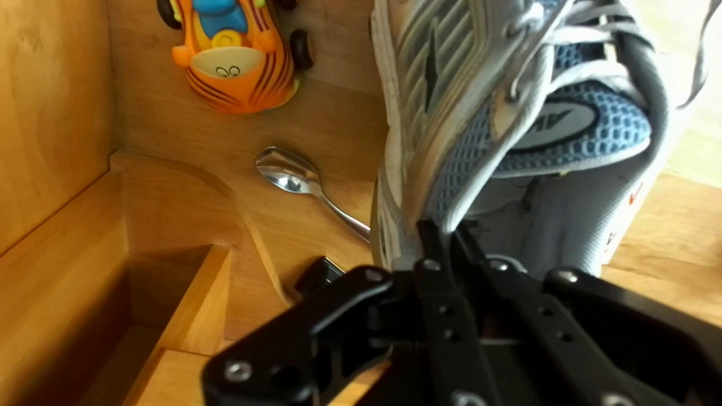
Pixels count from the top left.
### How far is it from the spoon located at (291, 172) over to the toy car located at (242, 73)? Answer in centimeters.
10.8 centimetres

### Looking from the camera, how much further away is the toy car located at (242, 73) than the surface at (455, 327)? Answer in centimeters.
19.4 centimetres

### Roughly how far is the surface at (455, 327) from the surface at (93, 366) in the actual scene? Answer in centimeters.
45.1 centimetres

